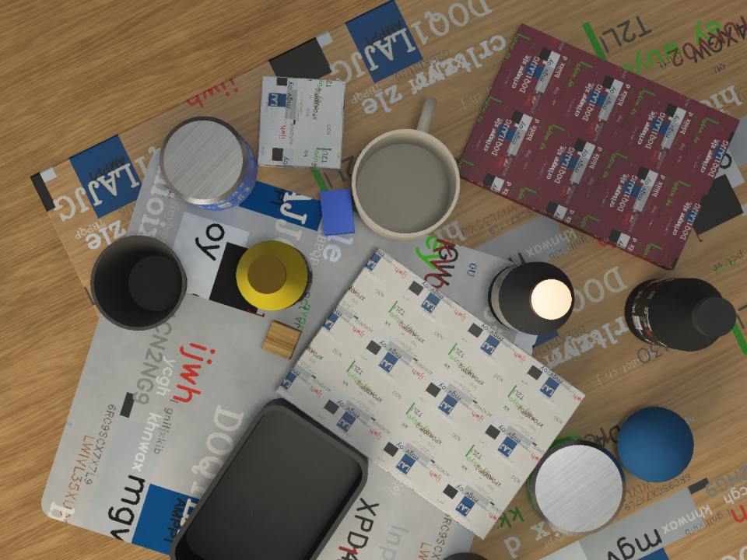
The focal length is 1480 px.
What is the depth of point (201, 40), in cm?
200.1
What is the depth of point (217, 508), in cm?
134.0
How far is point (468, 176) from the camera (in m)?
1.316
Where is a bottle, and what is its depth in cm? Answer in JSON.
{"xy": [678, 313], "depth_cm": 116.9}
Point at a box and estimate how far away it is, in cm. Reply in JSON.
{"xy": [430, 393], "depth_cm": 128.7}
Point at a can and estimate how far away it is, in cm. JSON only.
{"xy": [208, 163], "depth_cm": 123.4}
